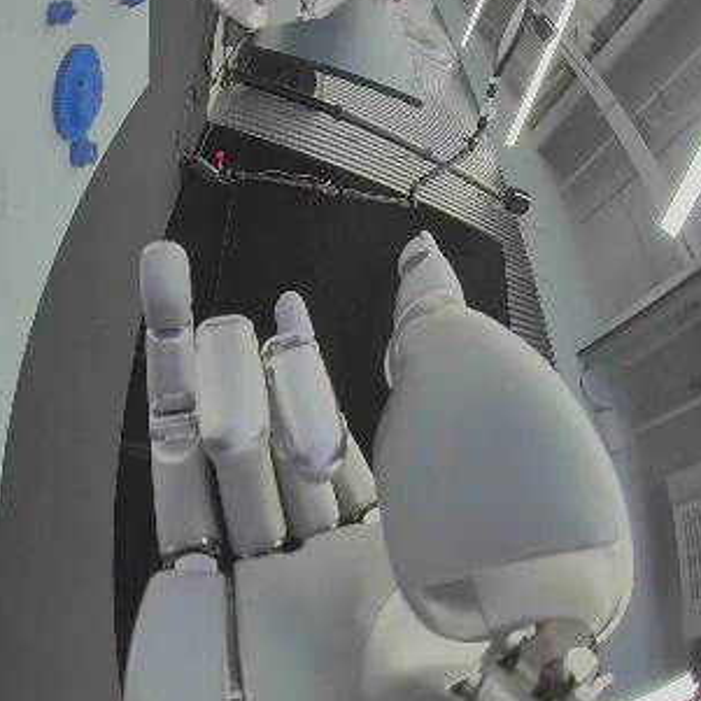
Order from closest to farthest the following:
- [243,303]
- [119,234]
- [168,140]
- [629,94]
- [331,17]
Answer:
[119,234] → [168,140] → [331,17] → [243,303] → [629,94]

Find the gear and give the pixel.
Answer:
[75, 87]

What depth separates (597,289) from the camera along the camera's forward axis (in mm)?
2198

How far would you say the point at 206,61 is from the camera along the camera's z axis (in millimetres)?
526

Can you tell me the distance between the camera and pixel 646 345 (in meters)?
1.687

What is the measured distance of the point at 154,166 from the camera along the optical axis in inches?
16.89

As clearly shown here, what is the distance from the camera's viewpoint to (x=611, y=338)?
1819 millimetres

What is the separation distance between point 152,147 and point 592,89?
3209 mm

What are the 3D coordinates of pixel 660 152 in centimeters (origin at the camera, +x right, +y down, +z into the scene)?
(266.8, -141.0, 164.7)

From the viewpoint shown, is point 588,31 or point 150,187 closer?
point 150,187

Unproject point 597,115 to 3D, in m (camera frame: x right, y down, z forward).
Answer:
(2.400, -1.905, 2.138)

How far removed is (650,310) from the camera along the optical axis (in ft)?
4.953

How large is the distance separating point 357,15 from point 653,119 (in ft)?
9.534

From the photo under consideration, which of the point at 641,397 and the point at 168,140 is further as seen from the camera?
the point at 641,397

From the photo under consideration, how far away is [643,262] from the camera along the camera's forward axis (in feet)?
6.013

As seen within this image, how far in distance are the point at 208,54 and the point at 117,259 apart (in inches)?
16.64

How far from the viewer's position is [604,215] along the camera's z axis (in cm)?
216.2

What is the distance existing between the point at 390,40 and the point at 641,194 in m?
2.717
